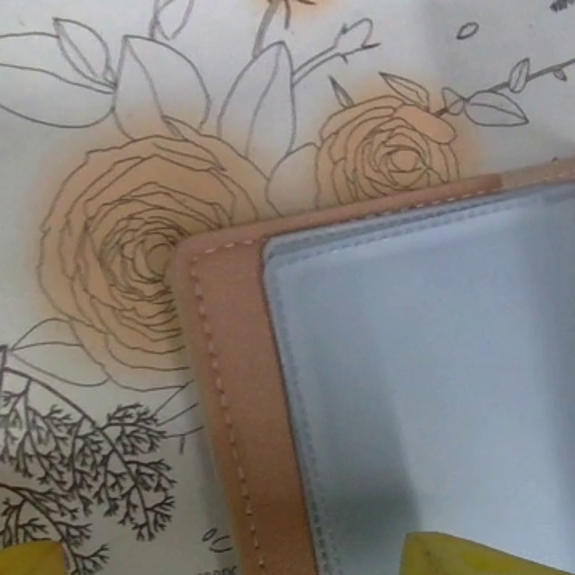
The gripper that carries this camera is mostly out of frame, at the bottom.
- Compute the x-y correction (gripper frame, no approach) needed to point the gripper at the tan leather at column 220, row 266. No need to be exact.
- The gripper should go 2 mm to the left and 40 mm up.
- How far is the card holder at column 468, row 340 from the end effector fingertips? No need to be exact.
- 53 mm away.
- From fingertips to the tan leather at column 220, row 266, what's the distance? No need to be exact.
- I estimate 46 mm.
